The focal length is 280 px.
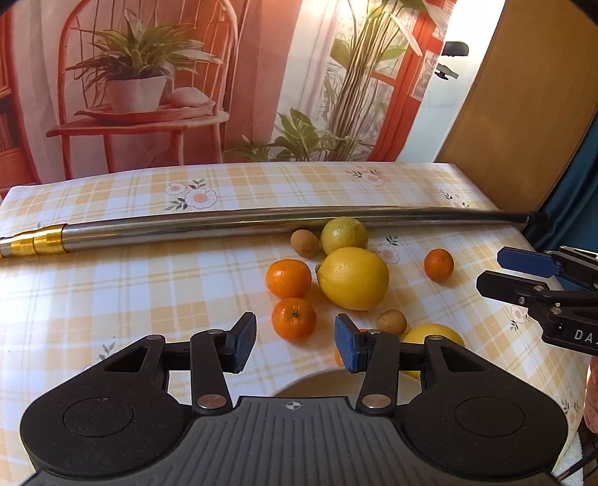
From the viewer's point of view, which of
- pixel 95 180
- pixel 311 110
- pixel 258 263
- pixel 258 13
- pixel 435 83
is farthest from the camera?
pixel 435 83

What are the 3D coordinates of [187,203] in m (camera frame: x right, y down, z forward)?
(-0.122, -0.057, 0.305)

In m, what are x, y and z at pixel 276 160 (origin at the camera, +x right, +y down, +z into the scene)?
(-0.046, -0.242, 0.711)

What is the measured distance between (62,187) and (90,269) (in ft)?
0.590

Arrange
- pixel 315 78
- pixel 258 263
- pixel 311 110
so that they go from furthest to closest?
pixel 311 110
pixel 315 78
pixel 258 263

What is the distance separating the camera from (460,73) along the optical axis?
686 millimetres

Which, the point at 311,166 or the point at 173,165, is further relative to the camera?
the point at 173,165

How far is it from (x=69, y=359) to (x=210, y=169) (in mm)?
292

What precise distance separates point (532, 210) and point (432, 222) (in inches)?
17.51

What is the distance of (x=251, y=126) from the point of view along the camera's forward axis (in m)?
0.622

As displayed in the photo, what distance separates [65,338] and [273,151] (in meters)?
0.635

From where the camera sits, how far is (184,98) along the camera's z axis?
51.6 centimetres

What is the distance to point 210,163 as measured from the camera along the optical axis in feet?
2.153

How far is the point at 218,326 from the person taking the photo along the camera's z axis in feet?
0.712

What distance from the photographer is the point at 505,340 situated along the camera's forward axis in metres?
0.259

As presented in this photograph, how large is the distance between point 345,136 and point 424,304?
1.774 ft

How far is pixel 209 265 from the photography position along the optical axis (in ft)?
0.830

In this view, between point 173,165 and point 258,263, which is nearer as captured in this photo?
point 258,263

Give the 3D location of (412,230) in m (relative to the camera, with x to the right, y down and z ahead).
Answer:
(0.161, -0.030, 0.355)

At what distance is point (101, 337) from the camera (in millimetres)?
181

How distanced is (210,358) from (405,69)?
0.750 metres

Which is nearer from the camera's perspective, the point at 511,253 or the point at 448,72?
the point at 511,253

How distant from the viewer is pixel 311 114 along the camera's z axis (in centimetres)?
62.4
